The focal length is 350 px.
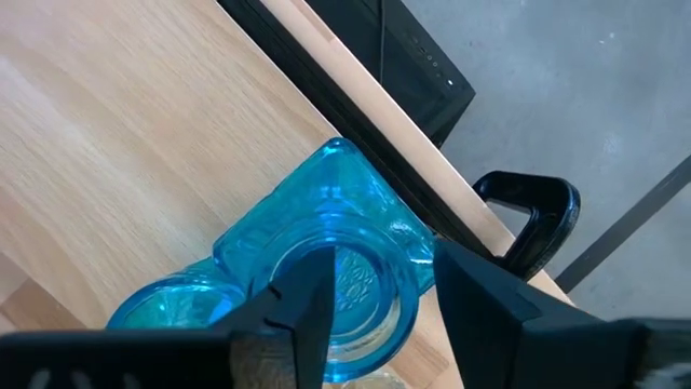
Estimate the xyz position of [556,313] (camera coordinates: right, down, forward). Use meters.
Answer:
(0.036, 0.021, 0.062)

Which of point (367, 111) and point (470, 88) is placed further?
point (470, 88)

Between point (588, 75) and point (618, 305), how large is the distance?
2.565ft

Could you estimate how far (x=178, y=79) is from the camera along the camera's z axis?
20.7 centimetres

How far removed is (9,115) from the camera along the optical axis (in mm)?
204

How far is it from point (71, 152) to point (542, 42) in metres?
1.248

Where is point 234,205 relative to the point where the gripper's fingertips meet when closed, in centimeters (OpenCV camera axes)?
(-8.3, -1.2, 10.7)

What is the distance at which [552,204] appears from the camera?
0.241 m

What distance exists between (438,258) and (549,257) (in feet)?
0.562

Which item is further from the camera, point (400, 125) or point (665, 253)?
point (665, 253)

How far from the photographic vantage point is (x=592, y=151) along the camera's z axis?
1.134 metres

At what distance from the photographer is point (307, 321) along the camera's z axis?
0.221 feet

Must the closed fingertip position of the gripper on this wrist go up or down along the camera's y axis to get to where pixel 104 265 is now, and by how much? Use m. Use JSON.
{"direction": "down", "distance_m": 0.025}

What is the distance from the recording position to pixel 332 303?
0.093m

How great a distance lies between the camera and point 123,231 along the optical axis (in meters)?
0.214

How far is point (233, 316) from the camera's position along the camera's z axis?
0.205 ft

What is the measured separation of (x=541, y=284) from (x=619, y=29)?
4.053ft

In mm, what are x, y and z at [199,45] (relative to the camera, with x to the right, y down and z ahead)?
(-91, -88, 206)

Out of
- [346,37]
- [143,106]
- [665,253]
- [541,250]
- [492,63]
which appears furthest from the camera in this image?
[665,253]

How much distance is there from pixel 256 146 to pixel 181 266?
0.289ft

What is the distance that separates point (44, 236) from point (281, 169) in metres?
0.150

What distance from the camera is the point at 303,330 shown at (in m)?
0.065

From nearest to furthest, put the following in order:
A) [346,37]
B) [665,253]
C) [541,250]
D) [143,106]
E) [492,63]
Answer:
[143,106] < [541,250] < [346,37] < [492,63] < [665,253]

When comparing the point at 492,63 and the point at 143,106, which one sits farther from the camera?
the point at 492,63

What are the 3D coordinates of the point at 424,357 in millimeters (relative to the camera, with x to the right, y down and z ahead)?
(57, 128, 277)

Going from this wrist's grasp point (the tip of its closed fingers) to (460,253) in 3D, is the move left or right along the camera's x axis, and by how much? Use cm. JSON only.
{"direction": "right", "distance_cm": 1.8}

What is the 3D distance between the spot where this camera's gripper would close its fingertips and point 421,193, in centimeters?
14.2
